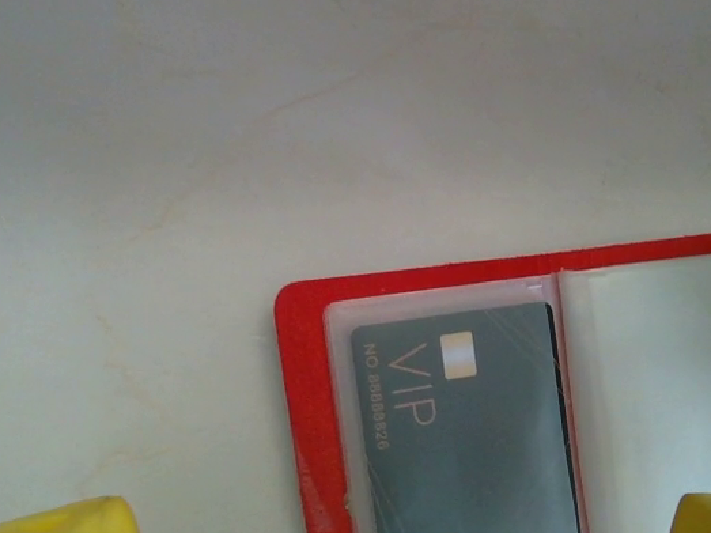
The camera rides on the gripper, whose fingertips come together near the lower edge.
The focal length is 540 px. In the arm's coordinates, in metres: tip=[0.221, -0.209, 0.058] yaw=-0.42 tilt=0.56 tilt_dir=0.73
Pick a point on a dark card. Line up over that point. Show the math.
Dark card: pixel (461, 462)
Where the gripper would land: (367, 481)
Error right in the image ≈ 0.023 m
Error up in the image ≈ 0.003 m
Image right, in the arm's axes = (cos(yaw), sin(yaw)) = (cos(-0.42), sin(-0.42)) = (0.913, -0.408)
Image up, in the arm's axes = (-sin(yaw), cos(yaw)) = (0.408, 0.913)
Move = error right · image right + error up · image up = 0.023 · (0.913, -0.408) + 0.003 · (0.408, 0.913) = (0.022, -0.007) m
Goal = tip + move = (0.221, -0.209) + (0.022, -0.007) = (0.243, -0.216) m
Distance to move = √(0.022² + (-0.007)²) = 0.023 m
Already lined up (within 0.02 m)? 0.023 ≥ 0.02, so no
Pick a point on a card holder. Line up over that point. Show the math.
Card holder: pixel (302, 446)
Where the gripper would land: (367, 481)
Error right in the image ≈ -0.015 m
Error up in the image ≈ 0.009 m
Image right, in the arm's axes = (cos(yaw), sin(yaw)) = (cos(-0.42), sin(-0.42)) = (0.913, -0.408)
Image up, in the arm's axes = (-sin(yaw), cos(yaw)) = (0.408, 0.913)
Move = error right · image right + error up · image up = -0.015 · (0.913, -0.408) + 0.009 · (0.408, 0.913) = (-0.010, 0.014) m
Goal = tip + move = (0.221, -0.209) + (-0.010, 0.014) = (0.211, -0.195) m
Distance to move = √((-0.010)² + 0.014²) = 0.017 m
Already lined up (within 0.02 m)? 0.017 < 0.02, so yes
